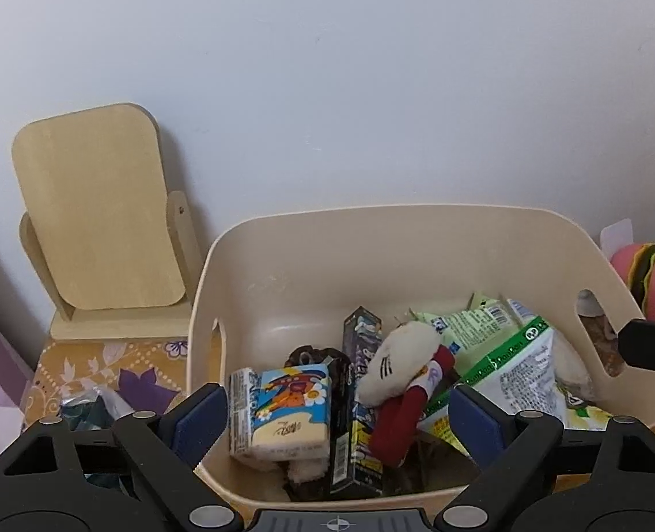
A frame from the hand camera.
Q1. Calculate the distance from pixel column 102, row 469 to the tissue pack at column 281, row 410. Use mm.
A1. Somewhere around 198 millimeters.

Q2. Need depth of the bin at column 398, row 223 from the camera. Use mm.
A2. That's 321 millimeters.

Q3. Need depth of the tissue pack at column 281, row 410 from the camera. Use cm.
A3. Its depth is about 27.1 centimeters.

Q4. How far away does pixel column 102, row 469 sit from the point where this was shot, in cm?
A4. It's roughly 8.0 centimeters from the lens.

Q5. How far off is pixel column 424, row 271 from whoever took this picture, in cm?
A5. It's 35.4 centimeters away.

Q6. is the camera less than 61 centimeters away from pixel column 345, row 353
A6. yes

